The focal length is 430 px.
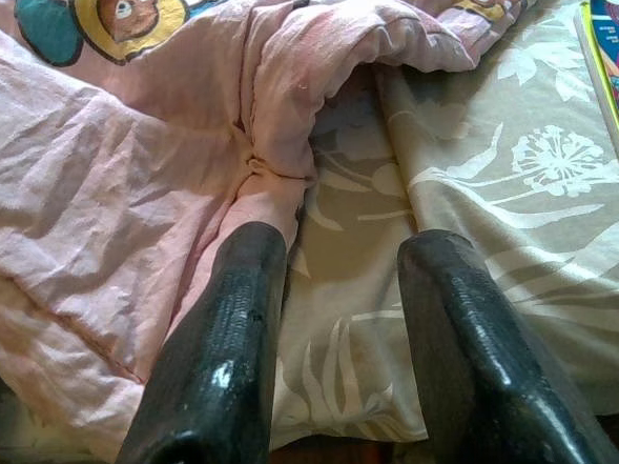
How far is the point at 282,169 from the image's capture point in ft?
0.877

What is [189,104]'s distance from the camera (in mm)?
264

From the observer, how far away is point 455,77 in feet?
1.075

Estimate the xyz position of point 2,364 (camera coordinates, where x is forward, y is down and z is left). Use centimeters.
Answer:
(22.3, 7.0, 16.2)

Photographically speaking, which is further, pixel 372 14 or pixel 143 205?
pixel 143 205

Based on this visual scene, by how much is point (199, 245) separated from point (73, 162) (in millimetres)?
84

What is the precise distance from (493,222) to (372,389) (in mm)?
126

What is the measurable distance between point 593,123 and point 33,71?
0.366 m

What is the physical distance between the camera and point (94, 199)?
0.790ft

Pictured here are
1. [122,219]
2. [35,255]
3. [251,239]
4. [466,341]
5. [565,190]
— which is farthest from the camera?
[565,190]

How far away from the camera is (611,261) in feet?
0.833

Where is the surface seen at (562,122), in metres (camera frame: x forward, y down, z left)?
(0.300, -0.079, -0.182)

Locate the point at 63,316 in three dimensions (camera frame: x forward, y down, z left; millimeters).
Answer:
(224, 45, 130)

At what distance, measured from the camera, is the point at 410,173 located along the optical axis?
271mm

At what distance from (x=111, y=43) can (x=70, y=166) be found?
9.0 centimetres

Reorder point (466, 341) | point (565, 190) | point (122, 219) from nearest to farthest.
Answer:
point (466, 341) < point (122, 219) < point (565, 190)

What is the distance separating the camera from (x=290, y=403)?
25.5 centimetres

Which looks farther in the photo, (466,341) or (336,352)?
(336,352)

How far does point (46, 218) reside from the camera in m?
0.228

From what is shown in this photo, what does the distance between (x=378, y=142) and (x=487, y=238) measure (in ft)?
0.321

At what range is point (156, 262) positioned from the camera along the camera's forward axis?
250 millimetres

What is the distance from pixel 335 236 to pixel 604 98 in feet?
0.718

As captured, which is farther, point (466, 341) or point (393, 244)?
point (393, 244)
